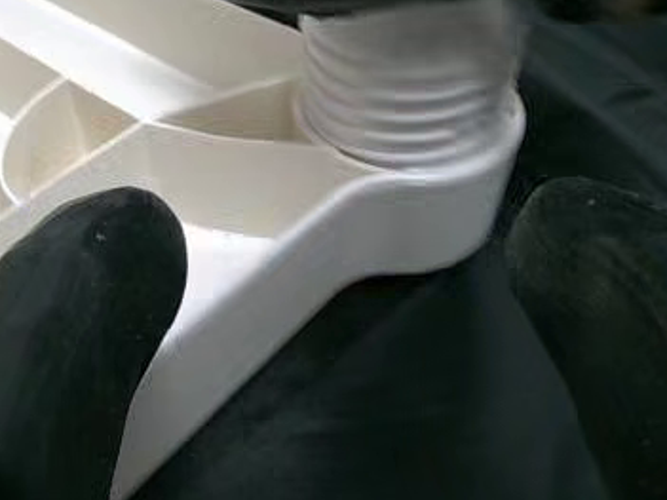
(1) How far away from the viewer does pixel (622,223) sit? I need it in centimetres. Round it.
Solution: 8 centimetres
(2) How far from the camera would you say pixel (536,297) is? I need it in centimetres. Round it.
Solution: 9 centimetres
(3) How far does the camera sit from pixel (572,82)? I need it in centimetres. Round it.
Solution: 24 centimetres
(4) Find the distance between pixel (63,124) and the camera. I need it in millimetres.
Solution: 182 millimetres
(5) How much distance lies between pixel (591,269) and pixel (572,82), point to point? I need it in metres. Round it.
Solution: 0.18 metres
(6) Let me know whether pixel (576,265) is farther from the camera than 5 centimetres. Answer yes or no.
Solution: yes
